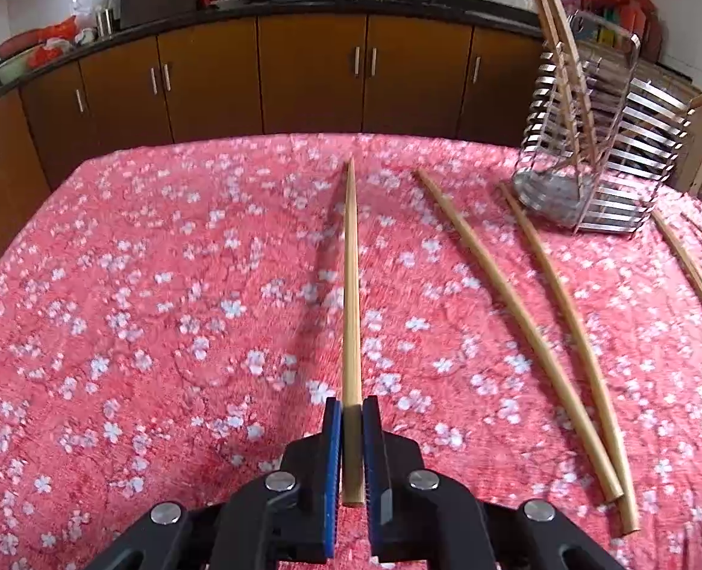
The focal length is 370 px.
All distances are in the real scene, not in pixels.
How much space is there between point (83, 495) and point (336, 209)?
222 mm

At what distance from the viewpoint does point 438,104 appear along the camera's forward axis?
4.182ft

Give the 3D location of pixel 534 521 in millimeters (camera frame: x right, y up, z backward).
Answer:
(38, -47, -58)

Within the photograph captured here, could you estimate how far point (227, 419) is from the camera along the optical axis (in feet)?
0.451

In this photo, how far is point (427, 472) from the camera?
77 millimetres

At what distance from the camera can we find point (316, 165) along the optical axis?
29.7cm

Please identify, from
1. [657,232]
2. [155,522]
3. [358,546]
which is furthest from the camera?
[657,232]

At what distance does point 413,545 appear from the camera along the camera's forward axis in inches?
2.38

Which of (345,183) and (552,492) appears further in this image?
(345,183)

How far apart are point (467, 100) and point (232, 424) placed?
144.6cm

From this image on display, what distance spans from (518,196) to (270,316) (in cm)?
21.1

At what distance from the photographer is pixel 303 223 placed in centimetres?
23.6

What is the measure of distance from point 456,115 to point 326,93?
1.648ft

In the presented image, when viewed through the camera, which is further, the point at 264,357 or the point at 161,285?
the point at 161,285

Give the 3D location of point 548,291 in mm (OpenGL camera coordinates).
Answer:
(117, -2, -200)

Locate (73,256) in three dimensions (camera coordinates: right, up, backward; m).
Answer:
(-0.195, 0.024, -0.209)

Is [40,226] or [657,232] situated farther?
[657,232]

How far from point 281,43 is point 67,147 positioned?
1.050 m

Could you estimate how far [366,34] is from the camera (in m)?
1.079

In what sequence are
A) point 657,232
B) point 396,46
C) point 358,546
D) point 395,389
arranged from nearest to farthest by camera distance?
point 358,546 → point 395,389 → point 657,232 → point 396,46

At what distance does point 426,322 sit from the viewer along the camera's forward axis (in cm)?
17.9

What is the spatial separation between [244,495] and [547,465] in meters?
0.122

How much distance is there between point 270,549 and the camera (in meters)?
0.056
